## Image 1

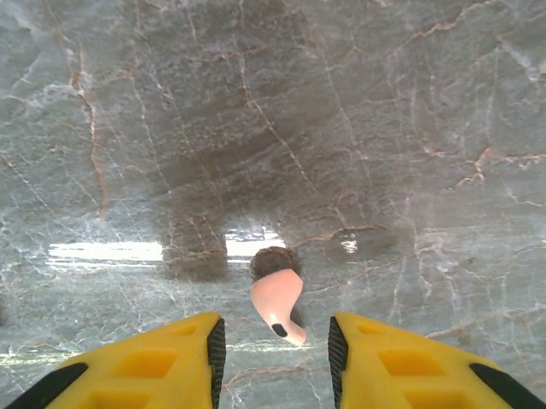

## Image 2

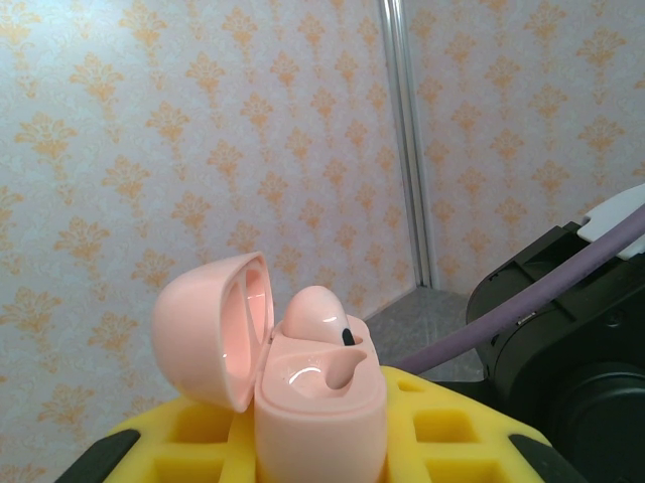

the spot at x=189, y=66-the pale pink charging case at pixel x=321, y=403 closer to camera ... The pale pink charging case at pixel x=321, y=403.
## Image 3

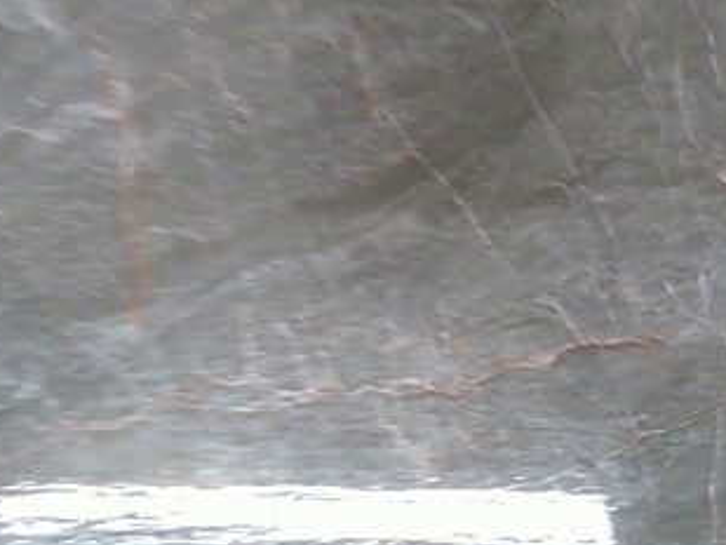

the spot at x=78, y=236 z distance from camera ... 14.5 cm.
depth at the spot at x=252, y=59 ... 13.5 cm.
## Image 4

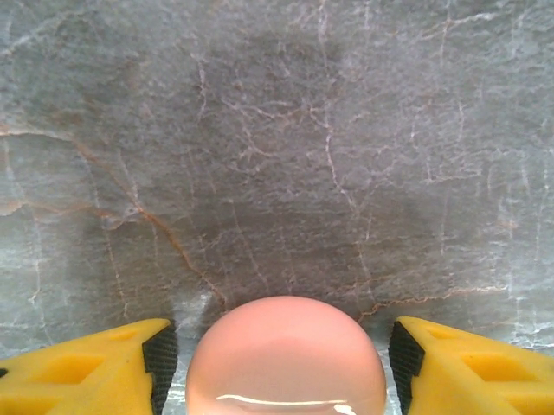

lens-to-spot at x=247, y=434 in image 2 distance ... 6.2 cm.
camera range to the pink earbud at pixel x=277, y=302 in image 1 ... 10.1 cm.
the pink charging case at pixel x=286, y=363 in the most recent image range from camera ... 7.2 cm.
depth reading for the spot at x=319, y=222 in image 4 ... 8.3 cm.
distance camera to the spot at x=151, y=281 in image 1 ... 10.3 cm.
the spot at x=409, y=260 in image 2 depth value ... 89.8 cm.
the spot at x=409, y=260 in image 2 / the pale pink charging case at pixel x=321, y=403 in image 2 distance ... 86.8 cm.
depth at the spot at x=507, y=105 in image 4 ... 7.6 cm.
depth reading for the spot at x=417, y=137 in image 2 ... 82.7 cm.
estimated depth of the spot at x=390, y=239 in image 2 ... 85.1 cm.
